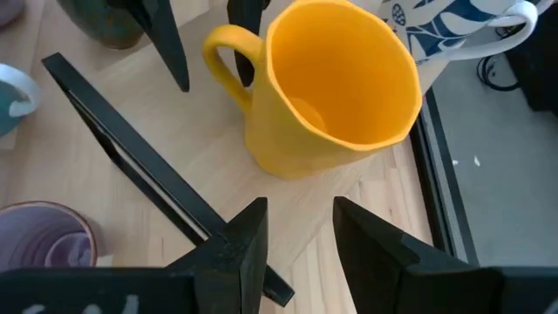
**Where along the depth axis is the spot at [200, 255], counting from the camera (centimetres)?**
6.2 cm

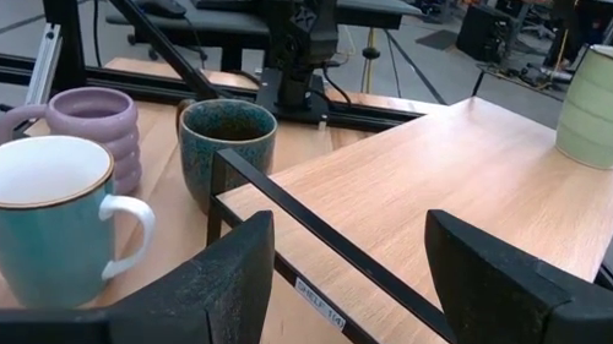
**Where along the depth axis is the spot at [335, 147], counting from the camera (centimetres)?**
63.9 cm

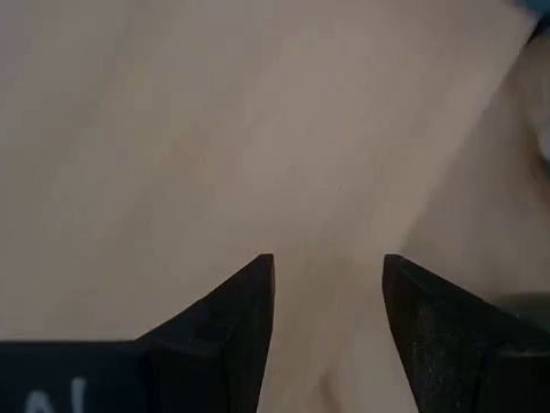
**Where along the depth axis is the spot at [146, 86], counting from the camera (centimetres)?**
14.4 cm

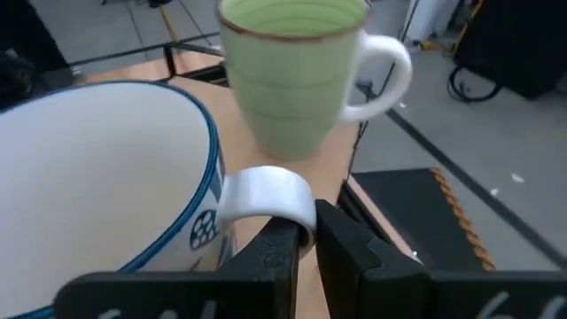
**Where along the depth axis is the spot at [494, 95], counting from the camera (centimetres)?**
186.9 cm

